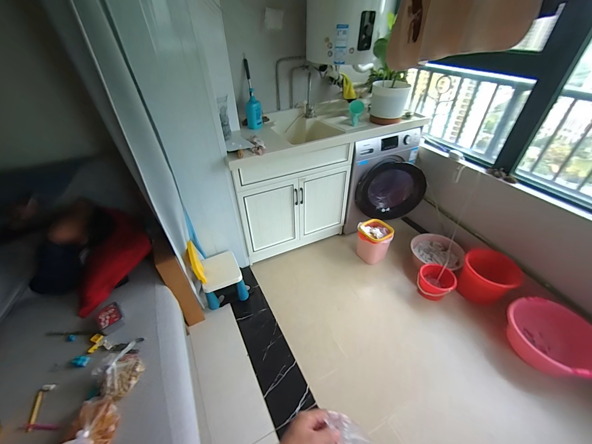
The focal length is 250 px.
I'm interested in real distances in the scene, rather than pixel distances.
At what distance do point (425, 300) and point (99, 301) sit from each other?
1937 millimetres

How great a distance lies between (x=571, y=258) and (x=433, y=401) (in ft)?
3.637

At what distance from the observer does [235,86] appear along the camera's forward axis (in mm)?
1695

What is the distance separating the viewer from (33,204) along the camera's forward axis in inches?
55.26

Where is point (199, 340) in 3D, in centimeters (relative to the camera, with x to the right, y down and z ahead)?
(-59.8, 72.8, 156.6)

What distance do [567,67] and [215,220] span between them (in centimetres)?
207.2

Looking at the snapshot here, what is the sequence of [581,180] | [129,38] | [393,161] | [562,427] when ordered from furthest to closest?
[393,161] → [581,180] → [562,427] → [129,38]

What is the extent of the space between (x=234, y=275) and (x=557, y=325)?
6.081 feet

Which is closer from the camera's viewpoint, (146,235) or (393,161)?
(146,235)

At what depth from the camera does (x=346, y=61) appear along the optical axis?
154.3cm

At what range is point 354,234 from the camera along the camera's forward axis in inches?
86.76

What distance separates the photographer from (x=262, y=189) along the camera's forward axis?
1.638m

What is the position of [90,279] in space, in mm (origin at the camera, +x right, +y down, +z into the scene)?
(-1034, 287, 1277)

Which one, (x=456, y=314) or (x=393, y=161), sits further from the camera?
(x=393, y=161)

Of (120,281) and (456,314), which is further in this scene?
(456,314)

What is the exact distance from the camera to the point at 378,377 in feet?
4.496

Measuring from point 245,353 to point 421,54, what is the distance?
1.608m

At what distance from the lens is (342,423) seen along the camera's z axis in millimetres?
426

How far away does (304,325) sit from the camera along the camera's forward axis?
1569 mm

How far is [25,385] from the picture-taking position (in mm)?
1231

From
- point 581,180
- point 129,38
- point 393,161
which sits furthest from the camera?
point 393,161

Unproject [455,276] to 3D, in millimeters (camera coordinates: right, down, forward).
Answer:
(1030, 352, 1639)

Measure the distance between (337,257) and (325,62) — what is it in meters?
1.355
